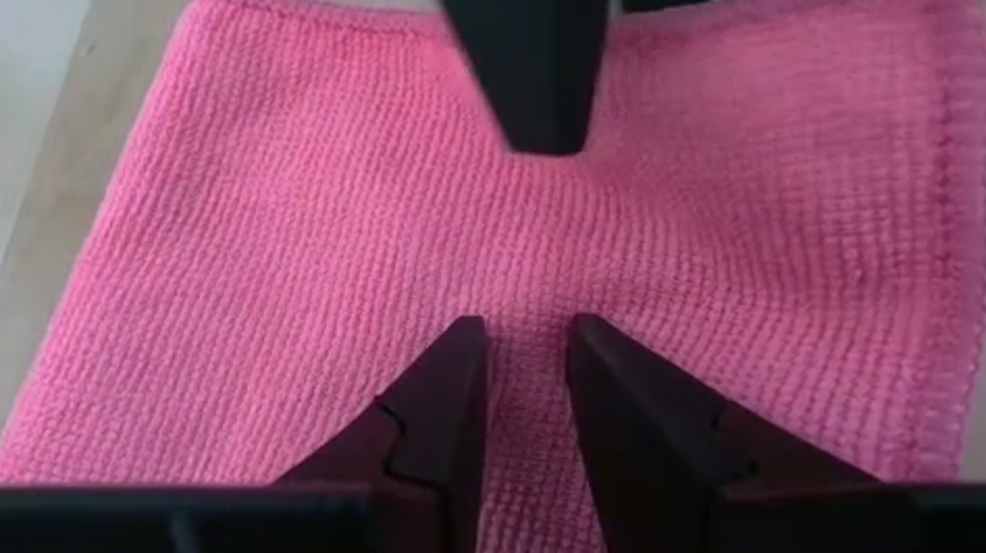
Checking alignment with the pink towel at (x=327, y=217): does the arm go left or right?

The pink towel at (x=327, y=217)? left.

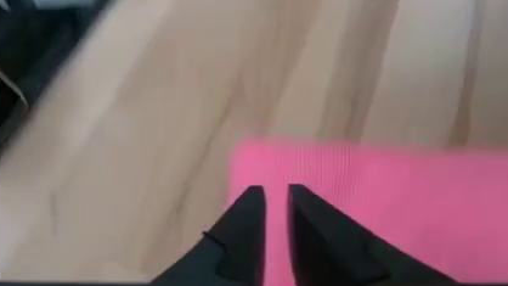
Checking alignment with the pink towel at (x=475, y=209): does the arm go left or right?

The pink towel at (x=475, y=209)? right.

